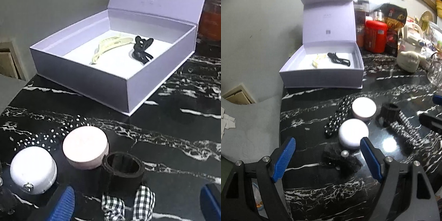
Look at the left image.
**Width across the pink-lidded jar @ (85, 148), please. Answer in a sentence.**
The span of the pink-lidded jar @ (85, 148) from edge to edge is 0.050 m.

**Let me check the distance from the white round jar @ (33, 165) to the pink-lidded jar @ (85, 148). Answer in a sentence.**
The actual distance between the white round jar @ (33, 165) and the pink-lidded jar @ (85, 148) is close to 0.060 m.

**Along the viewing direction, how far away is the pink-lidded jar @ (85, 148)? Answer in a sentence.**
The photo places the pink-lidded jar @ (85, 148) at a depth of 0.227 m.

